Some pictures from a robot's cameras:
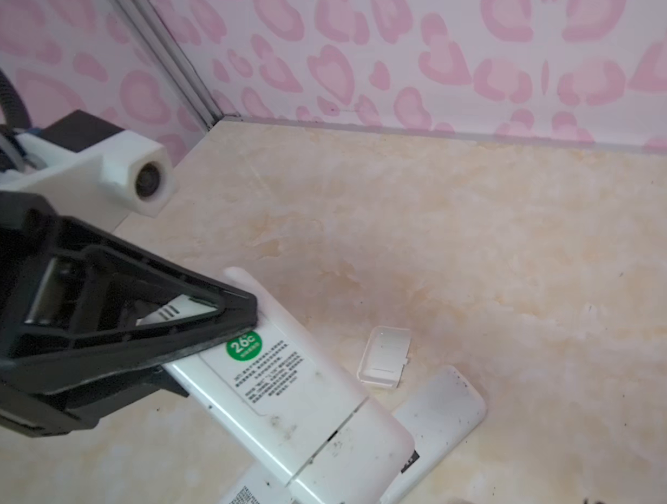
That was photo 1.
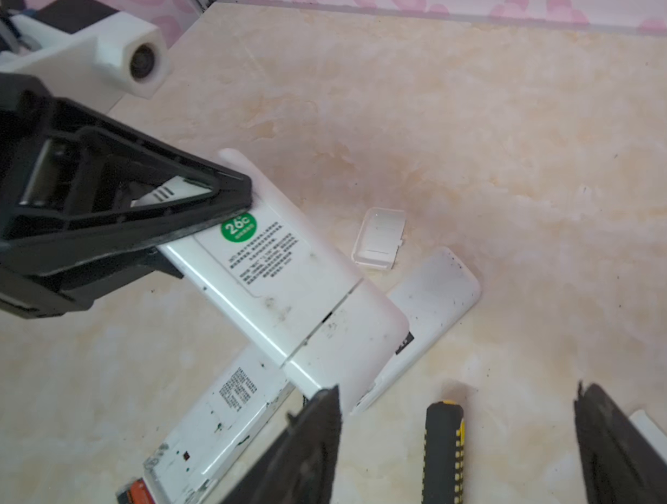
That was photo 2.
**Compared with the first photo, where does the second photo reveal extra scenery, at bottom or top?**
bottom

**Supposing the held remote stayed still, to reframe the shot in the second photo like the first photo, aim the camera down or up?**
up

